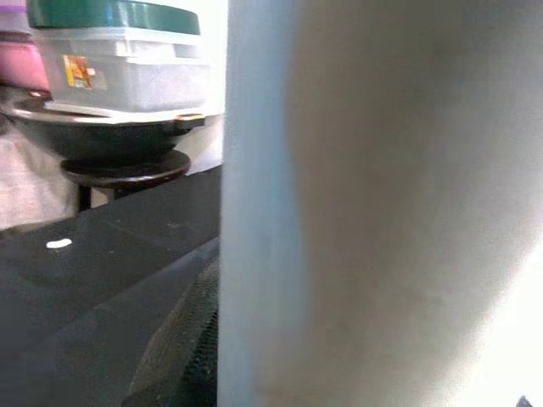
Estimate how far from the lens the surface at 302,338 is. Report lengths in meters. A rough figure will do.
Its depth is about 0.06 meters.
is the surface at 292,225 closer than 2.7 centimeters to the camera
no
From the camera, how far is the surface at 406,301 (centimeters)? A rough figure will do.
It's roughly 6 centimeters from the lens.
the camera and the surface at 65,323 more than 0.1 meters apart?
yes
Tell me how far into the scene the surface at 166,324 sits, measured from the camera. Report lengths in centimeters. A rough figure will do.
7 centimeters from the camera.
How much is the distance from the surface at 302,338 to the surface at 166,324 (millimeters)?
Best guess: 28 millimeters.
